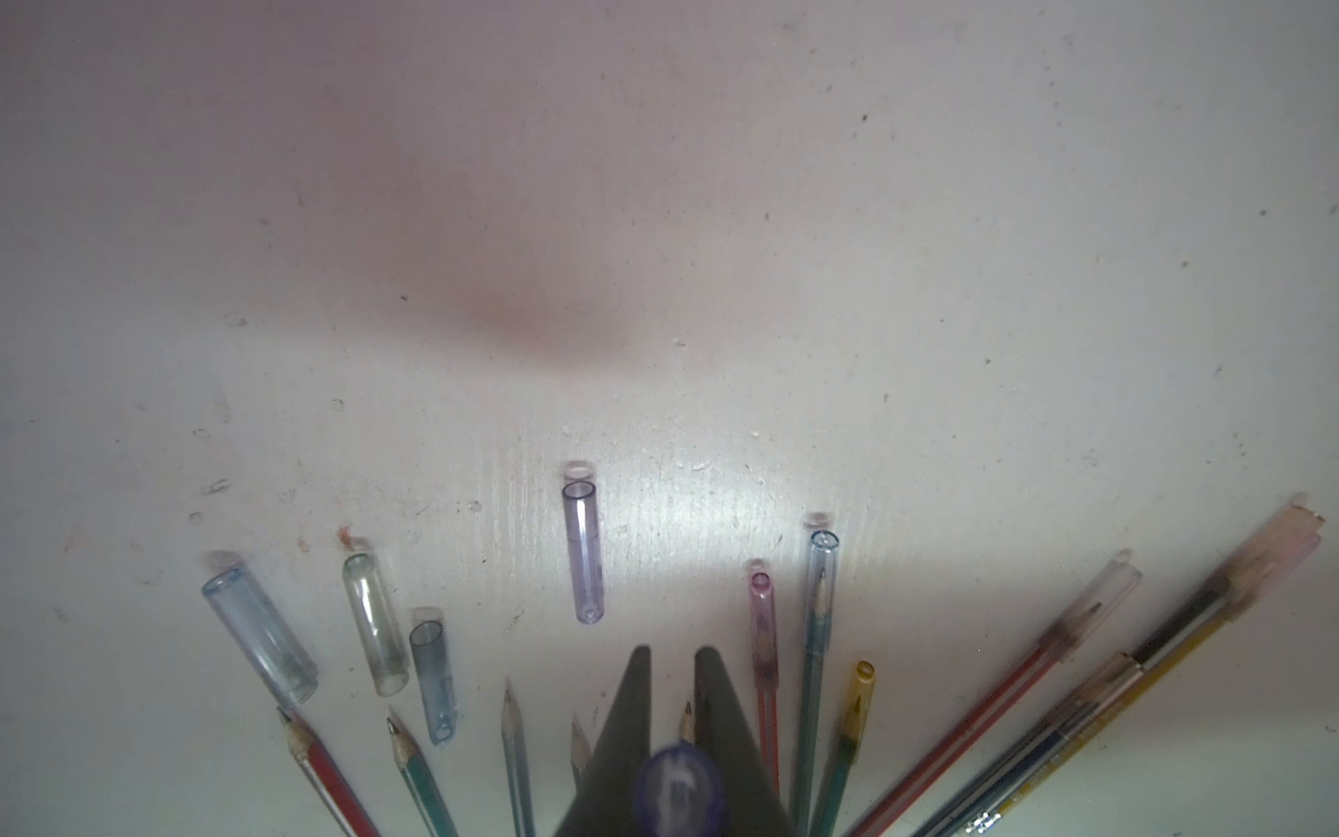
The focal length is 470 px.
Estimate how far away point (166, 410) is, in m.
0.125
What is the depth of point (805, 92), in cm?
12.1
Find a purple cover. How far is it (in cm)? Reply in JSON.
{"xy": [681, 789], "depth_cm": 6.3}
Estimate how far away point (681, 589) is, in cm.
16.9
